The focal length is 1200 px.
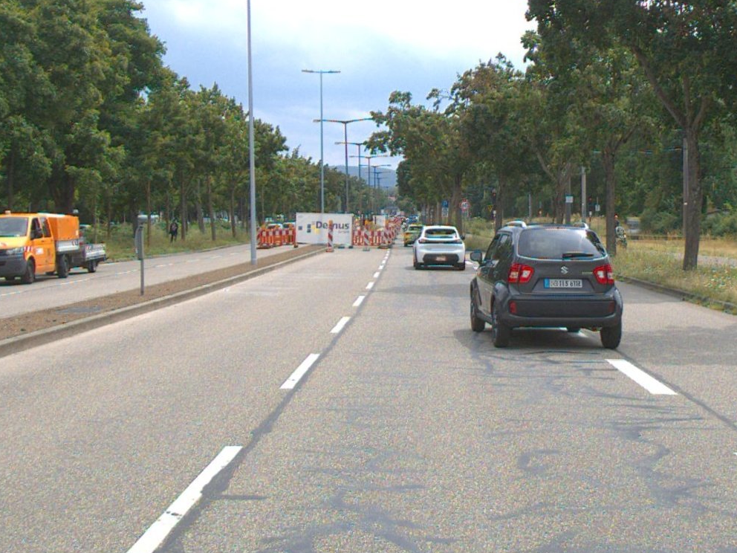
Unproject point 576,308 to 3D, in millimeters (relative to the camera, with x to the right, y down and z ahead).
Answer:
(2520, 371, 14469)

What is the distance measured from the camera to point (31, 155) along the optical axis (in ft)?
209

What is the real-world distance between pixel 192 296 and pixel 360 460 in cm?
1729

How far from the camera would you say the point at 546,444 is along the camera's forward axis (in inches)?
336

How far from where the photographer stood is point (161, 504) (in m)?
6.72

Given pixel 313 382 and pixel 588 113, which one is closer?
pixel 313 382

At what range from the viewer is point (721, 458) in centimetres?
790

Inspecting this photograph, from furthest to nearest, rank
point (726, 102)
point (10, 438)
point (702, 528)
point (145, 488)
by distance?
point (726, 102) → point (10, 438) → point (145, 488) → point (702, 528)

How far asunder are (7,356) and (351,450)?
22.7ft

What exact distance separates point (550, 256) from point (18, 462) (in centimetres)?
833

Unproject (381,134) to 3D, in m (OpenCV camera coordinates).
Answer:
(0.86, -8.88, 78.68)

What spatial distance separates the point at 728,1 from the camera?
28.1 metres

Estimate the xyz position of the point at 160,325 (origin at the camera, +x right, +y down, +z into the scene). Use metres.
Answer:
(-3.10, 0.70, 18.27)

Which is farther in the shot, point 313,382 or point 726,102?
point 726,102

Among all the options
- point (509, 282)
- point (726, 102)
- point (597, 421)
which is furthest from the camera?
point (726, 102)

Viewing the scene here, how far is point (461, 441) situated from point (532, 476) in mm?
1236

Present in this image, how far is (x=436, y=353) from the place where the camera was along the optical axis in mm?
14567

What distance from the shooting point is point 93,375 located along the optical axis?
40.7ft

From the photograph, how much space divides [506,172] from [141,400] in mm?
57913

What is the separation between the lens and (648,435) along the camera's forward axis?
29.1 feet

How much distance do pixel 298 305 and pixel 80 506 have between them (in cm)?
1668

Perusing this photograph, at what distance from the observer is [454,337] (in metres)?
16.7
